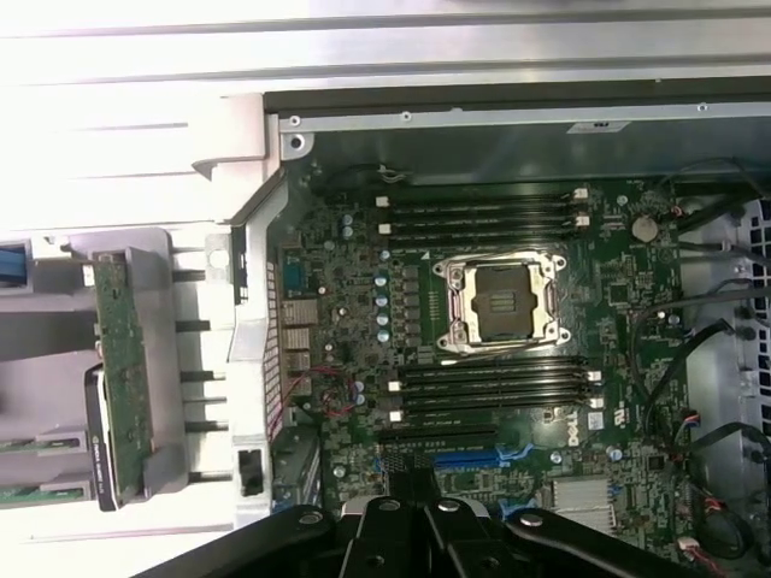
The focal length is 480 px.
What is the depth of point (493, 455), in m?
0.354
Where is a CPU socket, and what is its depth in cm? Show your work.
Pixel: (501, 304)
Opposite edges: (448, 306), (555, 299)
Span in the image = √((555 - 448)² + (306 - 299)²) = 107 px
Actual span ≈ 8.2 cm
Depth = focal length × actual span / span in the image = 480 × 8.2 / 107 = 36.8 cm
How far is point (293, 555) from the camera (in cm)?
9.1
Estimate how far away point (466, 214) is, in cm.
36.0
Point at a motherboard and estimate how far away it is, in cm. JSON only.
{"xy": [455, 318], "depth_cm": 35.6}
